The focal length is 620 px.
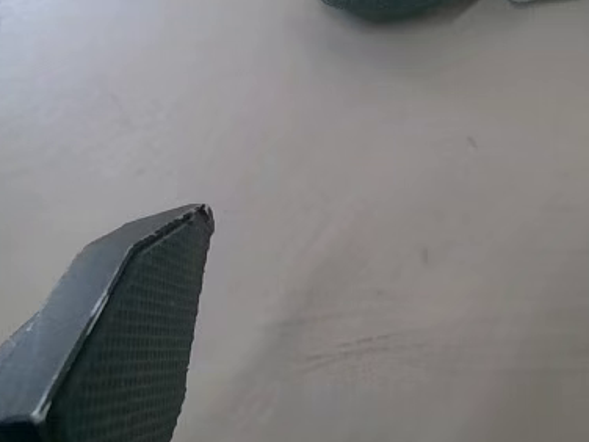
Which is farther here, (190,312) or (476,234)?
(476,234)

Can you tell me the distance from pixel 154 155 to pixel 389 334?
96 mm

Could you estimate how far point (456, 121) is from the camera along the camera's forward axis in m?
0.18

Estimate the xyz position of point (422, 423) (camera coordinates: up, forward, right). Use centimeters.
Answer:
(-4.2, 13.1, 2.7)

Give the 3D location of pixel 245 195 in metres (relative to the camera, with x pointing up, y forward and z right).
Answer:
(0.008, 0.182, -0.014)

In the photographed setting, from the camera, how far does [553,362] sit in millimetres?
126

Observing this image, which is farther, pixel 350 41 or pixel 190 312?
pixel 350 41

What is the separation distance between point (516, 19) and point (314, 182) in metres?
0.09

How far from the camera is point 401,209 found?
0.544ft

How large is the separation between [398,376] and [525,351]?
2.8cm

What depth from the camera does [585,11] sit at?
0.19 m

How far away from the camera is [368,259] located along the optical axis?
160 millimetres

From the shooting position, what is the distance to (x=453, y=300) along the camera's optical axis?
146 millimetres

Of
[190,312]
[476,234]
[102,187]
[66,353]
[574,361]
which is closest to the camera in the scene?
[66,353]

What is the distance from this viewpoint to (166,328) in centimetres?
8.6

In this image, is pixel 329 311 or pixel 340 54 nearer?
pixel 329 311

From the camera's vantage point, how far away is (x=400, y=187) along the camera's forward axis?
170mm

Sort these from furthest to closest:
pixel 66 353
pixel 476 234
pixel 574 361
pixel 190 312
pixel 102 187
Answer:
pixel 102 187 > pixel 476 234 > pixel 574 361 > pixel 190 312 > pixel 66 353

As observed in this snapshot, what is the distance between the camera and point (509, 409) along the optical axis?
124 millimetres

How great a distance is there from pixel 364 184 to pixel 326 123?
0.091 ft

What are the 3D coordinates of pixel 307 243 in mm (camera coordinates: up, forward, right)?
(-6, 168, 4)

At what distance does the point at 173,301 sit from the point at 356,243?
83mm

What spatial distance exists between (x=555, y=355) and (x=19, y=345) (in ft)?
0.34
